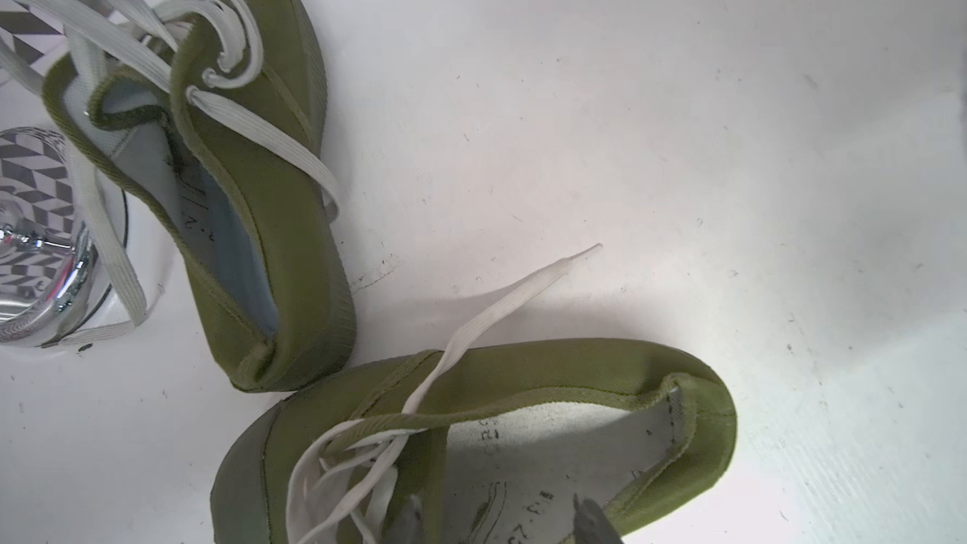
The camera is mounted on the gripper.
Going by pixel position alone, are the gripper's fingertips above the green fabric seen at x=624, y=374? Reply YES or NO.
NO
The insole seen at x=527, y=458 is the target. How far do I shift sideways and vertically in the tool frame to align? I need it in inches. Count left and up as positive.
-1.3, -2.9
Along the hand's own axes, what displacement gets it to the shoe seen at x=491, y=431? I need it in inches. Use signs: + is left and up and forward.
-0.5, -2.5, 3.3
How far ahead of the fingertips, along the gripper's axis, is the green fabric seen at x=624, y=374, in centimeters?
6.5
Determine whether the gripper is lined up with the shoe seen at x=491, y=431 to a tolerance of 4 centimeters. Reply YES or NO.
NO
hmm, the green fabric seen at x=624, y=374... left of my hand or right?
right
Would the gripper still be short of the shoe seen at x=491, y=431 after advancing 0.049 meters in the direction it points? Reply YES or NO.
YES
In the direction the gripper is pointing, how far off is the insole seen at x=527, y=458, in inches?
3.0
